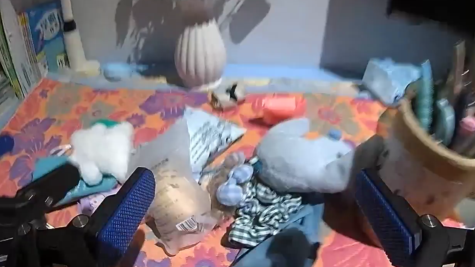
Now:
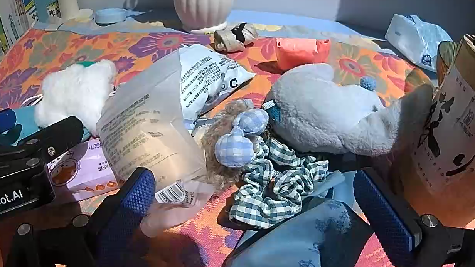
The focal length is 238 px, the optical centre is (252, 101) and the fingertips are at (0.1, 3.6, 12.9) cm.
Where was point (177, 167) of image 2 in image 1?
[191, 207]
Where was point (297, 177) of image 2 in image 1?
[276, 210]
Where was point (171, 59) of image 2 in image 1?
[180, 126]
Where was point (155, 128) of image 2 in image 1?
[174, 181]
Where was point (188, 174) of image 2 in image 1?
[198, 211]
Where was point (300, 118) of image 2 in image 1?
[276, 170]
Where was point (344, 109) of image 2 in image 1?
[310, 160]
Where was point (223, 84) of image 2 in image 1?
[220, 142]
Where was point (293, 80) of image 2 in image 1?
[271, 140]
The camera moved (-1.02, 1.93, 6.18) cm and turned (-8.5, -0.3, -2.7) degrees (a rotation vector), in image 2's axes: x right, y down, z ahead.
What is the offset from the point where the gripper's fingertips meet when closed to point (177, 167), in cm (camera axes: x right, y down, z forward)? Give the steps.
In image 1: (191, 207)
Lens distortion: too large to triangulate
Estimated depth ≈ 11.5 cm
Right of the camera ≈ -3.9 cm
Down from the camera ≈ 3.4 cm
Offset = (right, down, depth) − fingertips = (-3.9, 3.4, 11.5) − (0.1, 3.6, 12.9) = (-4.0, -0.2, -1.4) cm
Would closing now pinch that exact spot? maybe
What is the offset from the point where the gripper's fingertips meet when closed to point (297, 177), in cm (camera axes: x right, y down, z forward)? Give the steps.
In image 1: (276, 210)
Lens distortion: small
With the camera's turn undone = (276, 210) rotated by (8.5, 0.3, 2.7) degrees = (272, 171)
Disparity in x = 272 − 297 = -25 px
Pixels from centre = 272 − 252 = 20 px
Depth = (focal length × move right − pixels from centre × move ahead) / disparity = (238 × (-1.02) − 20 × 6.18) / (-25) = (-242.76 − 123.6) / (-25) = -366.36 / (-25) = 14.7 cm
Right of the camera ≈ 2.9 cm
Down from the camera ≈ 4.9 cm
Offset = (right, down, depth) − fingertips = (2.9, 4.9, 14.7) − (0.1, 3.6, 12.9) = (2.8, 1.3, 1.8) cm
Would closing now pinch that exact spot? maybe
